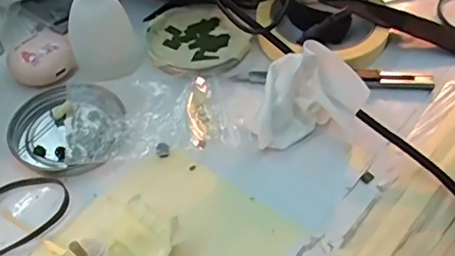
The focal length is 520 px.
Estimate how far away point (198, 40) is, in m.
0.40
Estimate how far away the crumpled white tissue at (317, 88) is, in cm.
33.6
